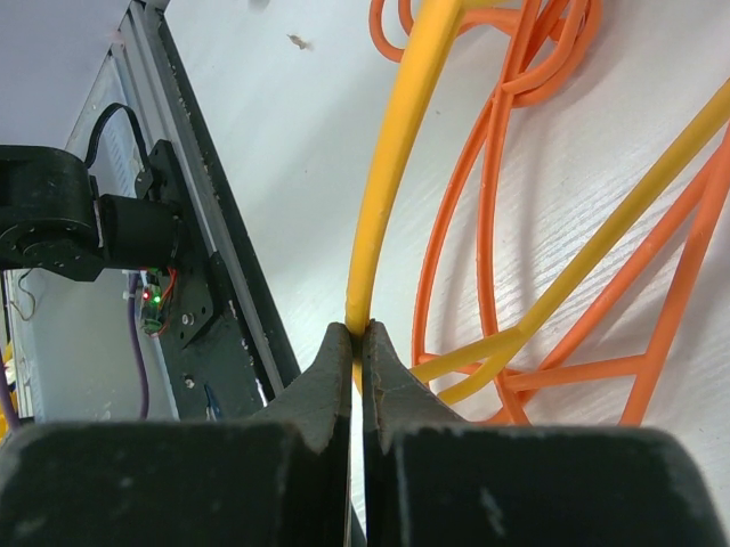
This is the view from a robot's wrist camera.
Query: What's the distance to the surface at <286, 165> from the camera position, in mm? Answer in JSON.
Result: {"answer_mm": 356}
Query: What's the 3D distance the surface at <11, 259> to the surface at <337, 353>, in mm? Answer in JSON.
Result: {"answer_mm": 333}
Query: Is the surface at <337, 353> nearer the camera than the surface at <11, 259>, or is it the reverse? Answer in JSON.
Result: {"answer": "surface at <337, 353>"}
